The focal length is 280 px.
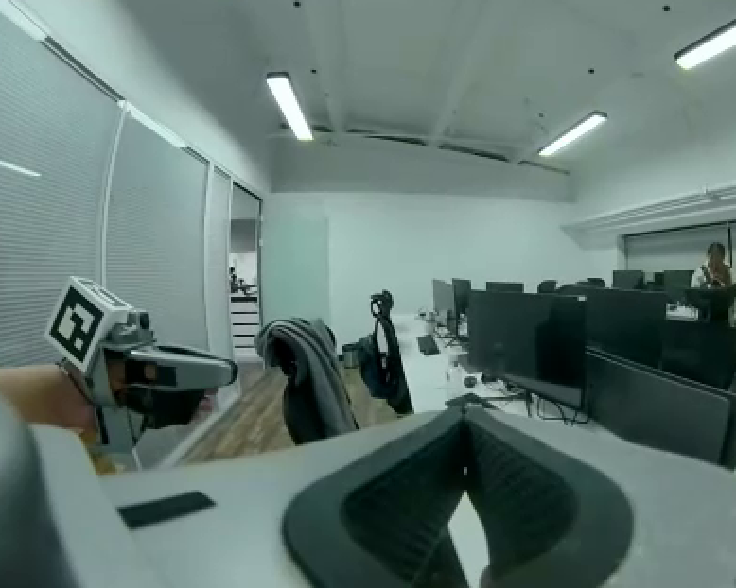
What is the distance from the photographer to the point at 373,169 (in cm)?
438.6

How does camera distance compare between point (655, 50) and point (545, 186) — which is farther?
point (545, 186)

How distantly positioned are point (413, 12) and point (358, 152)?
8.304ft

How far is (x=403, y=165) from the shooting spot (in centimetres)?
436.5

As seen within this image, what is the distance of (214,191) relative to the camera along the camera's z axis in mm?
2802

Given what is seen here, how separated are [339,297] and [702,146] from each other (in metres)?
5.370

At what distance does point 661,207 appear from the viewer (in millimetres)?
2113

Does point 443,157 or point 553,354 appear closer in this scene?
point 553,354

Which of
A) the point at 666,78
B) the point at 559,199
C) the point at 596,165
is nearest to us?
the point at 666,78

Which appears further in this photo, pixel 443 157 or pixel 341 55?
pixel 443 157

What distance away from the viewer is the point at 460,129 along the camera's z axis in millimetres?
3906

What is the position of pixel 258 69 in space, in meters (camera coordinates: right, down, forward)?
(-1.543, -2.665, 3.016)

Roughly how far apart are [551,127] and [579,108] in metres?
0.686

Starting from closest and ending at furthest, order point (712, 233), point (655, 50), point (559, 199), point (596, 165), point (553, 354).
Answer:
point (553, 354) → point (655, 50) → point (712, 233) → point (596, 165) → point (559, 199)

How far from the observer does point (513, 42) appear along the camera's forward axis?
191.1 centimetres

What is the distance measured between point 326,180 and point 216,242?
83.57 inches

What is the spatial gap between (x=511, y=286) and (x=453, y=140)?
3044 millimetres

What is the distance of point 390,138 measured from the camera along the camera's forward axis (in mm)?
4376

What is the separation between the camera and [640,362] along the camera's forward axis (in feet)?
2.253

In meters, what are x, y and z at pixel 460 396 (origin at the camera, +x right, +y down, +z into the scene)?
(0.383, 0.456, 1.172)

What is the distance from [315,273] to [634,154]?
16.939ft

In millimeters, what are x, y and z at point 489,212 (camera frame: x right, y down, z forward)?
(1966, -1368, 4306)

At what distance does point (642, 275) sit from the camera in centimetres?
275.4
